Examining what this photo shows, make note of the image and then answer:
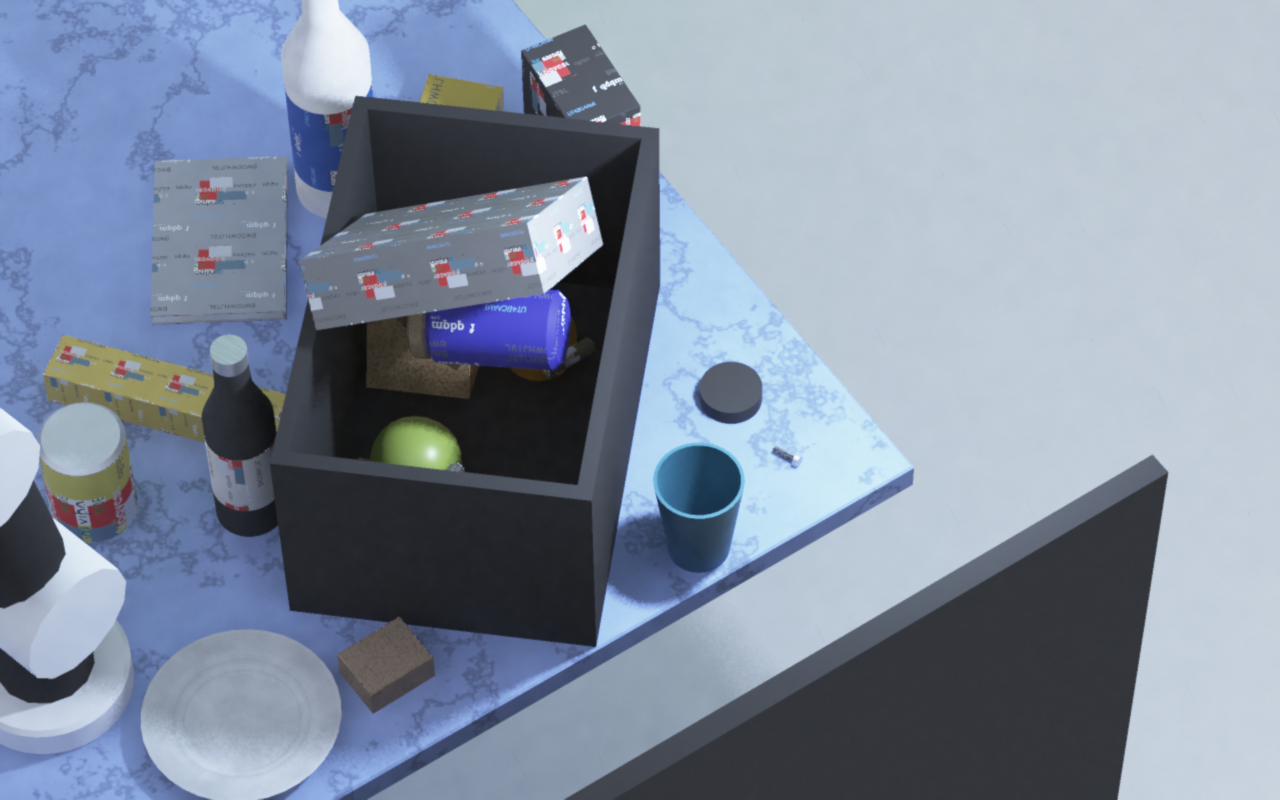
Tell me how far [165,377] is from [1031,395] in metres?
1.304

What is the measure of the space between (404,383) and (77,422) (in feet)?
0.965

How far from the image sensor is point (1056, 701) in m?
3.627

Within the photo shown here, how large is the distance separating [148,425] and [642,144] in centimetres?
49.7

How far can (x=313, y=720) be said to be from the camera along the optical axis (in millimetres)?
3708

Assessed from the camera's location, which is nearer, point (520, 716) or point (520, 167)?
point (520, 167)

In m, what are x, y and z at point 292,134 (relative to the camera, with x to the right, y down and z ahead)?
(-0.304, -0.233, 3.950)

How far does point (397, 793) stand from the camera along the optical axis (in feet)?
15.087

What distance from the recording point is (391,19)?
163.34 inches

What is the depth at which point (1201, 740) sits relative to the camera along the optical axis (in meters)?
4.626

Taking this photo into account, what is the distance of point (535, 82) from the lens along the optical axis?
390.5 cm

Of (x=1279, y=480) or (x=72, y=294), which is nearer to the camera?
(x=72, y=294)

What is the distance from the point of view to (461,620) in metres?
3.754

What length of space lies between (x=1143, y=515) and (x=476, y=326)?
588mm

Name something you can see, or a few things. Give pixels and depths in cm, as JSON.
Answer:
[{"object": "book", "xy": [219, 240], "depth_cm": 398.9}, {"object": "cap", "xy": [731, 392], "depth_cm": 388.4}]

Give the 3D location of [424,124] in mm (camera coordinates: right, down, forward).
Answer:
(-182, -233, 3814)

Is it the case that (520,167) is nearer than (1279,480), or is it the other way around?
(520,167)

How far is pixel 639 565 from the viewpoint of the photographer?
3.804 m
